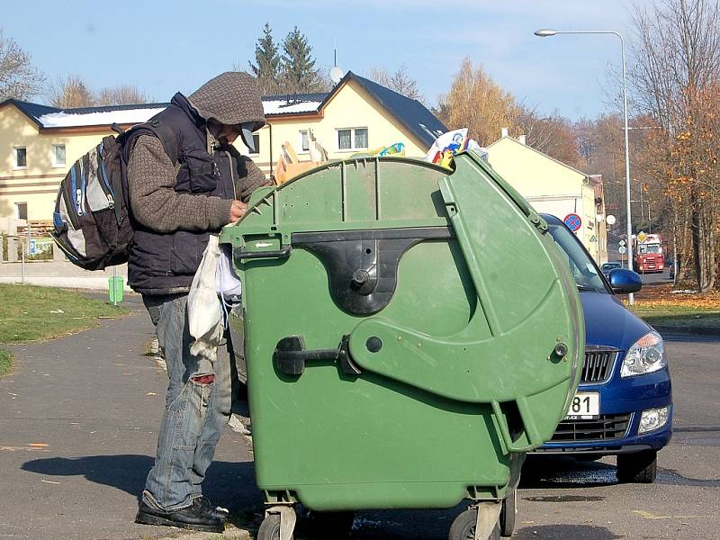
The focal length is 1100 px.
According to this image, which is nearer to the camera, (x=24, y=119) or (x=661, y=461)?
(x=661, y=461)

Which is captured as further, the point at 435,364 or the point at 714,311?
the point at 714,311

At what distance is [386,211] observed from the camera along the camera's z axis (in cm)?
470

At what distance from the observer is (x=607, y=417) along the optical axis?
706 cm

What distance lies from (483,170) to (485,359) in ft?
2.64

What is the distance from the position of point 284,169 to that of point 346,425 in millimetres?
1390

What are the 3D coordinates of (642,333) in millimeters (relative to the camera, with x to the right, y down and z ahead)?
(1893, 426, 7352)

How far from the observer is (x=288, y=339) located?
15.4 ft

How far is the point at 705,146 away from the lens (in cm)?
3838

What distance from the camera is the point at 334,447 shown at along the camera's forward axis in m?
4.66

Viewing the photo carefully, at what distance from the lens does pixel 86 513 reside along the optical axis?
5.53 meters

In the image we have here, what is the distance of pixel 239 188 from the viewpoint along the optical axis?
19.2ft

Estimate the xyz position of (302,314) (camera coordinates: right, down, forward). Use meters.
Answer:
(-0.24, 0.19, 4.70)

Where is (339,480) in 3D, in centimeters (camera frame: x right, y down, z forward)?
(-9, 90, 467)

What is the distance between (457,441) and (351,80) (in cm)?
5668

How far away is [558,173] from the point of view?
7256cm

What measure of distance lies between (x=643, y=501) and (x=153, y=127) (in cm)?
370

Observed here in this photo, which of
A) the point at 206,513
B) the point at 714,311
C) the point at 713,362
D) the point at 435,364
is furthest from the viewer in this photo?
the point at 714,311

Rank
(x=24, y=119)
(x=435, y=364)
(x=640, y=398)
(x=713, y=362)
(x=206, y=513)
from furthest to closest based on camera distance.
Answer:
(x=24, y=119) > (x=713, y=362) > (x=640, y=398) > (x=206, y=513) > (x=435, y=364)

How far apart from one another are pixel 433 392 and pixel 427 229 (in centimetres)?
69

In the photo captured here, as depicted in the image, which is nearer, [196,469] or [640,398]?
[196,469]

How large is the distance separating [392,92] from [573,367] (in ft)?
207

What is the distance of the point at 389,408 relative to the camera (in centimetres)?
461
